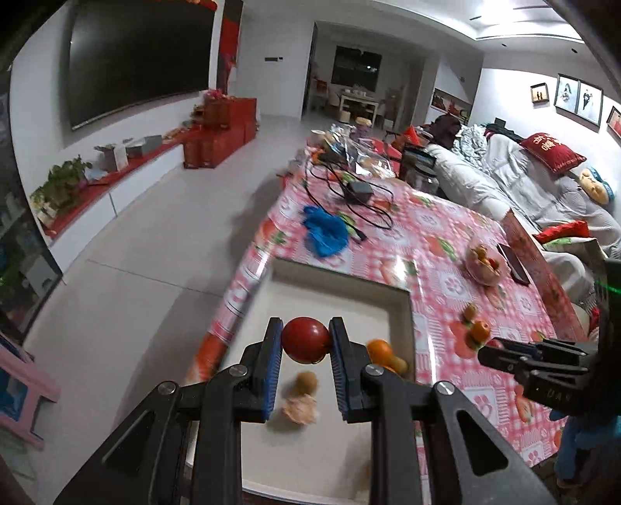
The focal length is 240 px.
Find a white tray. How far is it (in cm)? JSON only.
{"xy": [315, 463], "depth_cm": 17.8}
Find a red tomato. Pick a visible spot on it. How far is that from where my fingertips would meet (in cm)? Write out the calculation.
Where the fingertips would meet: at (304, 327), depth ≈ 13.1 cm
Red tomato: at (307, 340), depth ≈ 10.1 cm
Ahead = object depth - fingertip depth = 10.1 - 13.1 = -3.0 cm
Right of the fingertips ≈ 0.1 cm
Down from the fingertips ≈ -0.2 cm
Straight-line distance = √(ahead² + right² + down²) = √((-3.0)² + 0.1² + (-0.2)²) = 3.0 cm
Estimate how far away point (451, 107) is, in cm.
330.5
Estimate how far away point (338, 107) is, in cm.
469.4
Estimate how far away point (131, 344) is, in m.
0.74
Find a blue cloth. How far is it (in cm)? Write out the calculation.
Pixel: (328, 235)
Edge pixels: (308, 233), (344, 224)
Apparent span = √((344 - 308)² + (233 - 224)²) = 37 px
True span ≈ 7.1 cm
Depth = focal length · true span / apparent span = 240 · 7.1 / 37 = 46.1 cm
